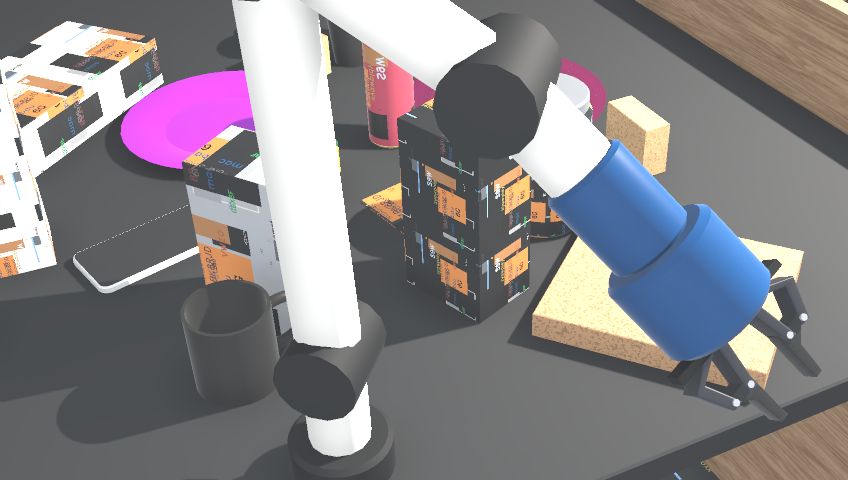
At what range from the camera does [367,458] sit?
806 mm

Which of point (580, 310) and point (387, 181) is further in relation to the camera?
point (387, 181)

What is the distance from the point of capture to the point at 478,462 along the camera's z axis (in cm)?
84.5

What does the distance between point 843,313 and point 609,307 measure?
21.2cm

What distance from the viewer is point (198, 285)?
103.9 centimetres

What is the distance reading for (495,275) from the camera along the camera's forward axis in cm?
96.4

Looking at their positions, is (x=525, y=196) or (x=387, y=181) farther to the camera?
(x=387, y=181)

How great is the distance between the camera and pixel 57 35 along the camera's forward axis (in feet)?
4.45

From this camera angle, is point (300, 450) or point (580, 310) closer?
point (300, 450)

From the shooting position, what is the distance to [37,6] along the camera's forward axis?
62.49 inches

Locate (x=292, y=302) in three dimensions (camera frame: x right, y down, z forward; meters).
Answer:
(-0.088, 0.042, 0.733)

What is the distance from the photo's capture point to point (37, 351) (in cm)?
97.1

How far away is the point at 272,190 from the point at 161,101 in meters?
0.68

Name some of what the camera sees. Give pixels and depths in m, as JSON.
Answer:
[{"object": "box", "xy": [639, 132], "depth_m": 1.133}]

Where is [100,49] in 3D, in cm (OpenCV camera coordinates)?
(-39.0, -22.9, 131.8)

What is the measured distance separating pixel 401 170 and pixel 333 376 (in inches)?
10.46

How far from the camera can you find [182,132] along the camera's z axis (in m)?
1.27

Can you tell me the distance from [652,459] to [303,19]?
0.44 m
